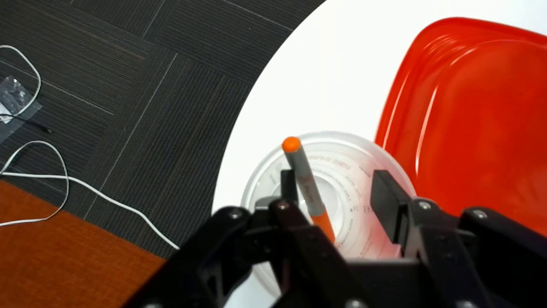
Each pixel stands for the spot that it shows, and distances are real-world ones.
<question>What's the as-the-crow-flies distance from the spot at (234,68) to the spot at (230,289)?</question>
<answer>1006mm</answer>
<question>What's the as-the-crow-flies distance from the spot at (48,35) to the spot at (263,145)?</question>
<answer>1166mm</answer>
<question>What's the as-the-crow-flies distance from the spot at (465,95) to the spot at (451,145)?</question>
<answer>45mm</answer>
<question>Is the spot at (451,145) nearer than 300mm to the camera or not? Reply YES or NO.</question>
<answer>YES</answer>
